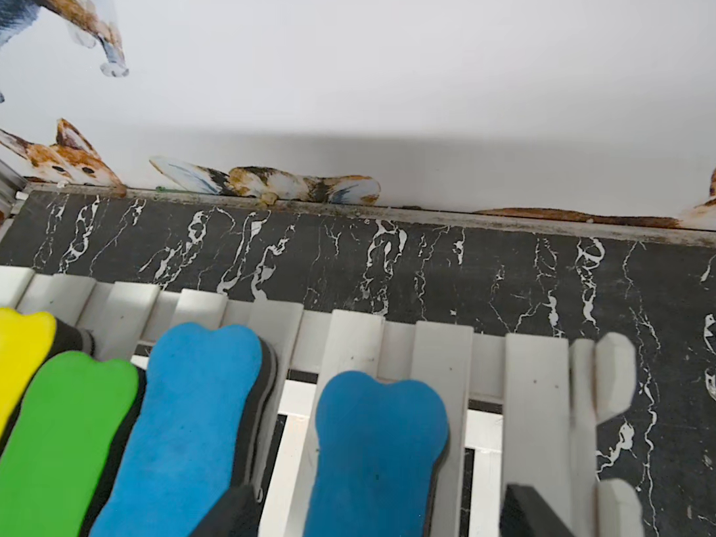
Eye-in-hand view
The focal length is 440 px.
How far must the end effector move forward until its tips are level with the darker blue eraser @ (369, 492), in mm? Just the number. 19
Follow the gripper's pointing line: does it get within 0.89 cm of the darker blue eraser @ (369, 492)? no
